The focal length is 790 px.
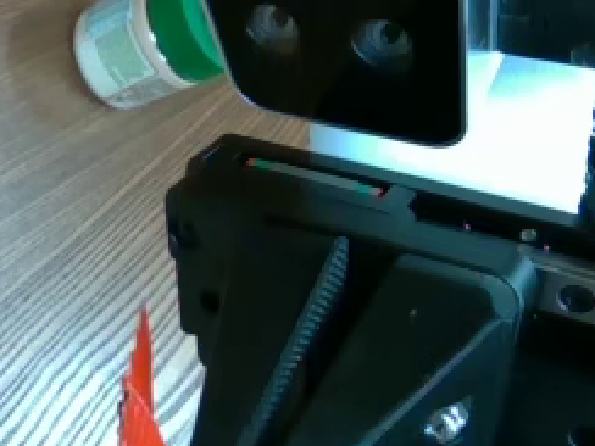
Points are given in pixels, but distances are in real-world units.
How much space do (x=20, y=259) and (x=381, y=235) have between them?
0.300m

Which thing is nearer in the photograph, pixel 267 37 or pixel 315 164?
pixel 267 37

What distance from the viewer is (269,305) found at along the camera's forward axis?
0.434ft

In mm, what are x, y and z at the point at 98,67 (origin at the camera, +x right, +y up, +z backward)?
(-116, 91, -455)

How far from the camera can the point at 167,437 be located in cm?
46.8

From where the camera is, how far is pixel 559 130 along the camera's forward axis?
0.146m

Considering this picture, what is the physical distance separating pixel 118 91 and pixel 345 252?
0.355 metres

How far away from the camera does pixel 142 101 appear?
47.7 cm

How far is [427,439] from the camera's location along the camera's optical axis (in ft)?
0.443

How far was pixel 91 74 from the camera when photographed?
1.510 ft

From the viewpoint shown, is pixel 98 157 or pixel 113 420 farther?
pixel 98 157

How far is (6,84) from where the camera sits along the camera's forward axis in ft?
1.347

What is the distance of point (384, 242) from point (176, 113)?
16.86 inches

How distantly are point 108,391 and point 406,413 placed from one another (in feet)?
1.122

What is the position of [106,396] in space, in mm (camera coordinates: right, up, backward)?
(-107, -97, -430)

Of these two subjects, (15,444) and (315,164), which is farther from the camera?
(15,444)

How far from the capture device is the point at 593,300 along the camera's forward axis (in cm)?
14.2

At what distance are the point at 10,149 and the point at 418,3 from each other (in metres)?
0.340

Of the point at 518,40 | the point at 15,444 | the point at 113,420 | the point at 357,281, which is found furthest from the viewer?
the point at 113,420

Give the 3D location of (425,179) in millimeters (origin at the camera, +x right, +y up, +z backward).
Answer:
(23, 8, -154)

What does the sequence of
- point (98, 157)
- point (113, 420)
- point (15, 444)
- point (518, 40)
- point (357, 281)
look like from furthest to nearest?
1. point (98, 157)
2. point (113, 420)
3. point (15, 444)
4. point (357, 281)
5. point (518, 40)

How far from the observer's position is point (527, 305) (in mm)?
141

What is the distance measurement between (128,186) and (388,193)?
35.6 centimetres
